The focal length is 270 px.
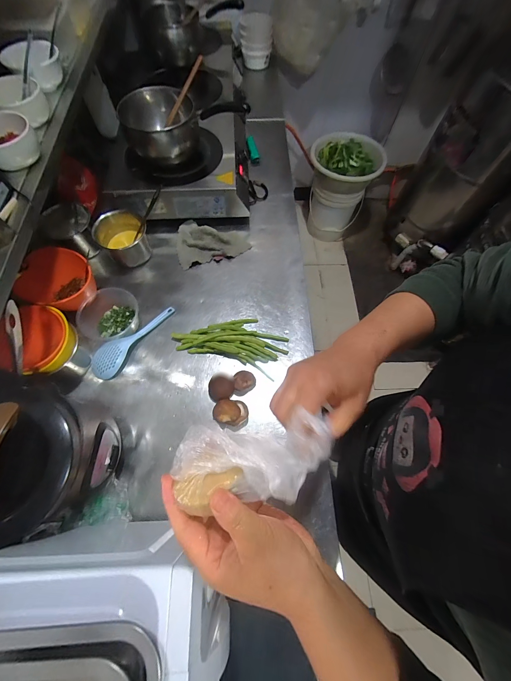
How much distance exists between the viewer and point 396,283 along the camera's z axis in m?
1.646

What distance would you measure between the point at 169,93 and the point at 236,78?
601 mm

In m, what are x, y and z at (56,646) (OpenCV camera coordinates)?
(-0.171, 0.263, 0.232)

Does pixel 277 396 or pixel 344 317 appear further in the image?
pixel 344 317

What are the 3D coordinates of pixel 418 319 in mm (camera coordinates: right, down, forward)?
(204, -27, 339)

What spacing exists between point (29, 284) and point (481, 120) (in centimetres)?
169.8

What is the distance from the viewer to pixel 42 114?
0.546 meters

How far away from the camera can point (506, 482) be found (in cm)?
19.2

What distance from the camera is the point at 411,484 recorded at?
0.895 ft

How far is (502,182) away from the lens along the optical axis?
1.144 m

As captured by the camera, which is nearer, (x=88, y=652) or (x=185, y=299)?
(x=88, y=652)

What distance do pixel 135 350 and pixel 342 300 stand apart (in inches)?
53.74

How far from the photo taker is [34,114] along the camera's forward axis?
52.6cm

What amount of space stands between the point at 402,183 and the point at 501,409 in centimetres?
220.7

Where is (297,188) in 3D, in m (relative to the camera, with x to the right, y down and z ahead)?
(0.296, -1.064, 1.878)

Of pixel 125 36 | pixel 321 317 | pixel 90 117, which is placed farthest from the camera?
pixel 321 317

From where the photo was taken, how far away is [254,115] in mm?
1064

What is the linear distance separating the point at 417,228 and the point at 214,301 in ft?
4.742

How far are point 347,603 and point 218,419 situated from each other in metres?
0.387

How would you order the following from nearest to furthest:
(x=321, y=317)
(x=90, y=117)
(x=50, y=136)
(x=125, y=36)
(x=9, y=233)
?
(x=9, y=233) → (x=50, y=136) → (x=90, y=117) → (x=125, y=36) → (x=321, y=317)

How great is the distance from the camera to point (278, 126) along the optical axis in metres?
1.038

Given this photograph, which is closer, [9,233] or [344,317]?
[9,233]

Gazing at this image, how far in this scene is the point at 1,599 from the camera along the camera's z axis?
0.920 ft
